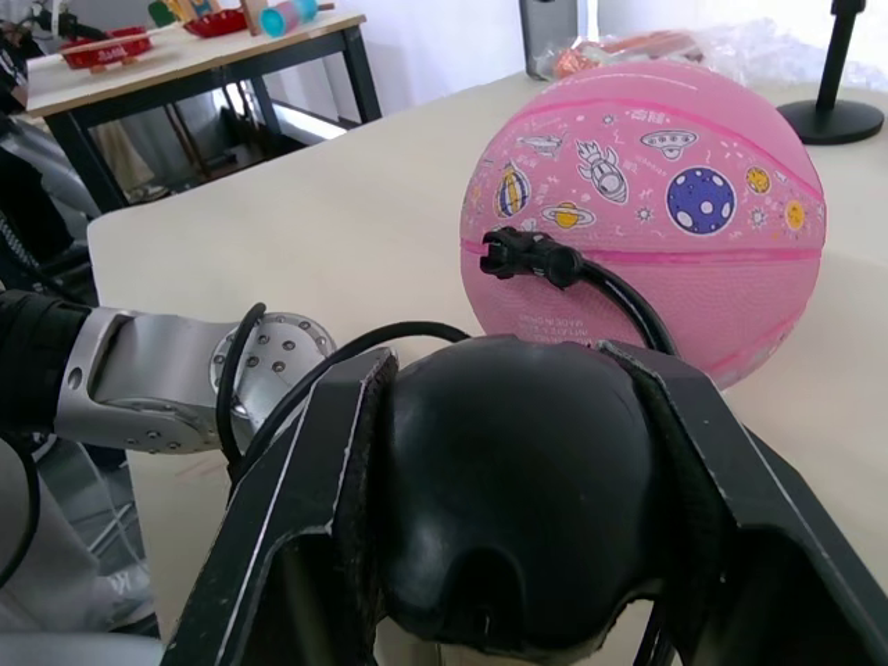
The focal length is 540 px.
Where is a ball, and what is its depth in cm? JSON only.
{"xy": [655, 167], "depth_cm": 21.2}
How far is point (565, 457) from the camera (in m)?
0.063
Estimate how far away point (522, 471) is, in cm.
6.3
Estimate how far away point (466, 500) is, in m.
0.062
